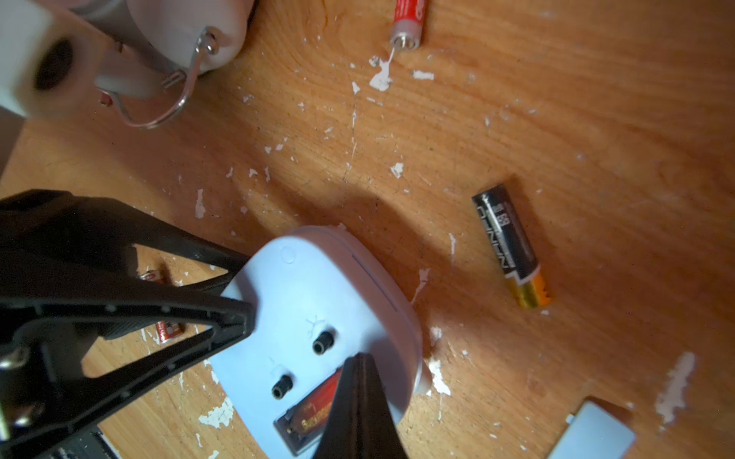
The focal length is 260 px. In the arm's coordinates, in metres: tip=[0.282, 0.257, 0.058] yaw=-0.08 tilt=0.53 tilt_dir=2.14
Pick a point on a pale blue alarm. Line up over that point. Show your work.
Pale blue alarm: at (318, 297)
Where the gripper would land: (367, 359)
Offset right in the picture ≈ -0.022 m
Offset up in the picture ≈ 0.021 m
Picture right, in the arm's axes = (cos(yaw), sin(yaw)) = (cos(-0.08), sin(-0.08)) = (0.997, -0.080)
Picture up, in the arm's axes = (-sin(yaw), cos(yaw)) = (0.080, 0.997)
Move = offset right × picture right + offset up × picture up = -0.022 × (0.997, -0.080) + 0.021 × (0.080, 0.997) = (-0.020, 0.023) m
Goal = tip + move = (0.282, 0.257) + (-0.020, 0.023) = (0.262, 0.280) m
Distance to move = √((-0.020)² + 0.023²) = 0.030 m
Lined up already (within 0.02 m)? 0.030 ≥ 0.02, so no
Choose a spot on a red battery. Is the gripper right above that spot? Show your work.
Red battery: at (318, 406)
Where the gripper would land: (367, 359)
Offset right in the picture ≈ -0.020 m
Offset up in the picture ≈ -0.021 m
Picture right, in the arm's axes = (cos(yaw), sin(yaw)) = (cos(-0.08), sin(-0.08)) = (0.997, -0.080)
Picture up, in the arm's axes = (-sin(yaw), cos(yaw)) = (0.080, 0.997)
Move = offset right × picture right + offset up × picture up = -0.020 × (0.997, -0.080) + (-0.021) × (0.080, 0.997) = (-0.022, -0.019) m
Goal = tip + move = (0.282, 0.257) + (-0.022, -0.019) = (0.260, 0.238) m
Distance to move = √((-0.022)² + (-0.019)²) = 0.029 m
Lined up (within 0.02 m)? 0.029 ≥ 0.02, so no
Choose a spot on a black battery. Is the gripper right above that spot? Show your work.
Black battery: at (511, 246)
Where the gripper would land: (367, 359)
Offset right in the picture ≈ 0.053 m
Offset up in the picture ≈ 0.042 m
Picture right, in the arm's axes = (cos(yaw), sin(yaw)) = (cos(-0.08), sin(-0.08)) = (0.997, -0.080)
Picture up, in the arm's axes = (-sin(yaw), cos(yaw)) = (0.080, 0.997)
Move = offset right × picture right + offset up × picture up = 0.053 × (0.997, -0.080) + 0.042 × (0.080, 0.997) = (0.056, 0.038) m
Goal = tip + move = (0.282, 0.257) + (0.056, 0.038) = (0.338, 0.295) m
Distance to move = √(0.056² + 0.038²) = 0.068 m
Lined up (within 0.02 m)? 0.068 ≥ 0.02, so no
